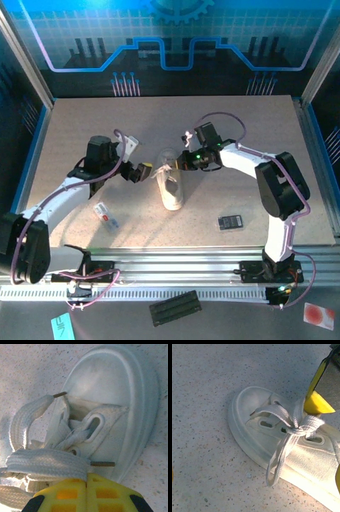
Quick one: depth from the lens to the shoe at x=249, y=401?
24.0 centimetres
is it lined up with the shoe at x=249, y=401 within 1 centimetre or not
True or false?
False
